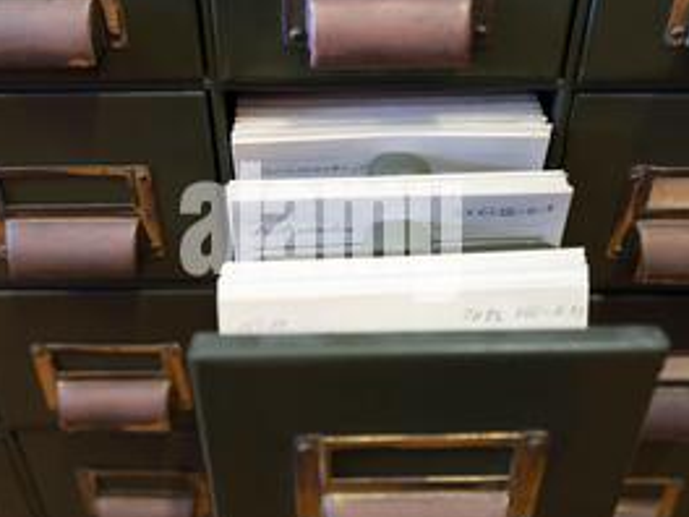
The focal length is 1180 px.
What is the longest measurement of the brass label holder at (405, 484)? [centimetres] 8.7
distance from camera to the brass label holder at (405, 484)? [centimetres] 42.8
